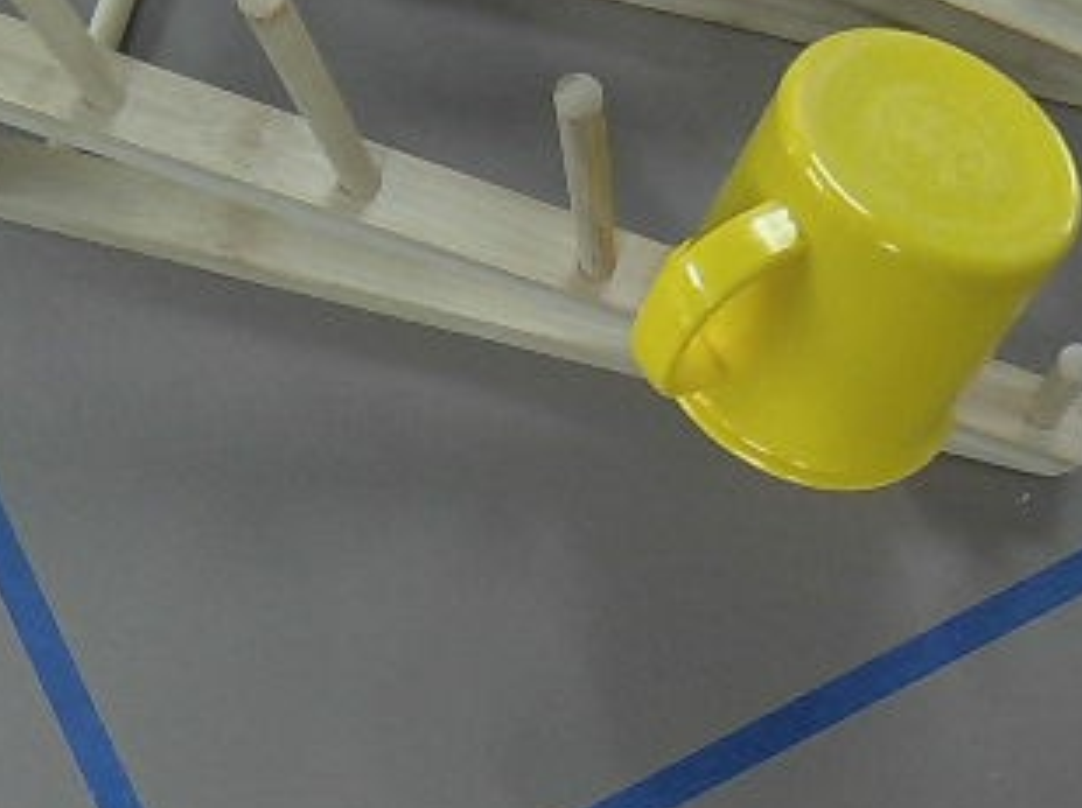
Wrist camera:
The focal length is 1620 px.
the yellow cup_width:
64 millimeters
length (the yellow cup):
94 millimeters
